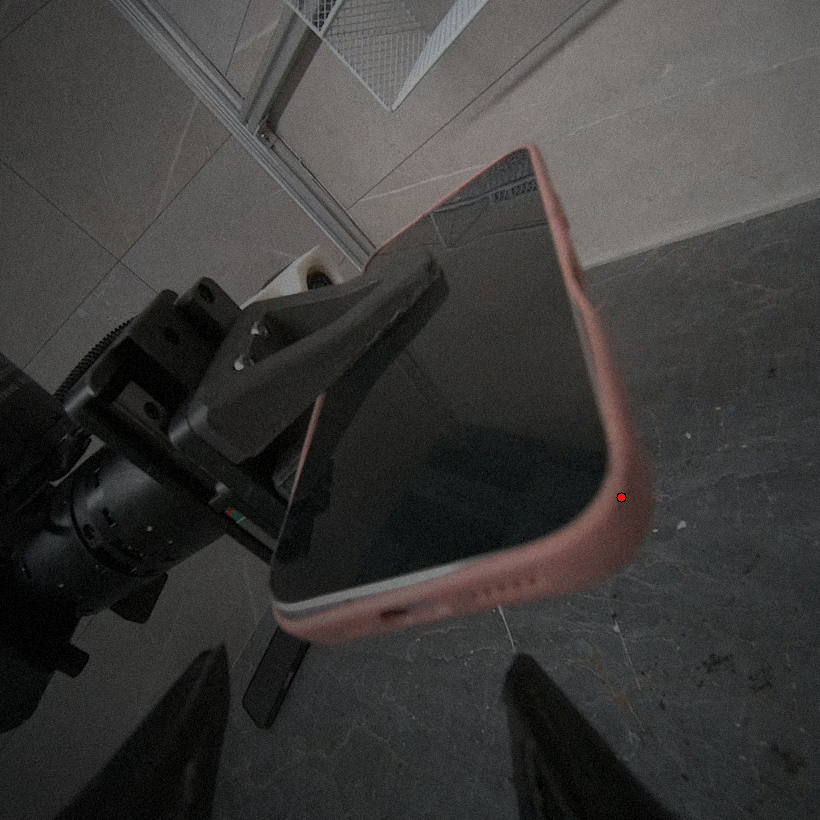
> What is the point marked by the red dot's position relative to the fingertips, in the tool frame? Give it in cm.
Right by 3.2cm; up by 5.4cm; back by 1.7cm.
